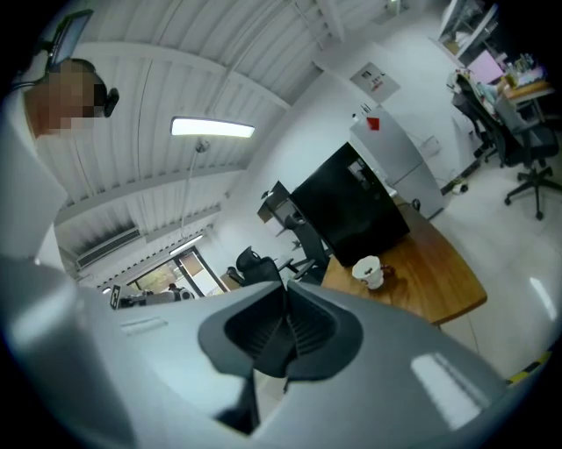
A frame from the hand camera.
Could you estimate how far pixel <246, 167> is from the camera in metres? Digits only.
2.97
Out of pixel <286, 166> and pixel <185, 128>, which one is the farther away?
pixel <286, 166>
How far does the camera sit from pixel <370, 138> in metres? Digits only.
1.20
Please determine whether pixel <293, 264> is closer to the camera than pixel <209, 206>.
yes
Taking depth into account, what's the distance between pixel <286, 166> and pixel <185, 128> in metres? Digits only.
1.78
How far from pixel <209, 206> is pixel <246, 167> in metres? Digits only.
1.69
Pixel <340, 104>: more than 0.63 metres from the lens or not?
yes
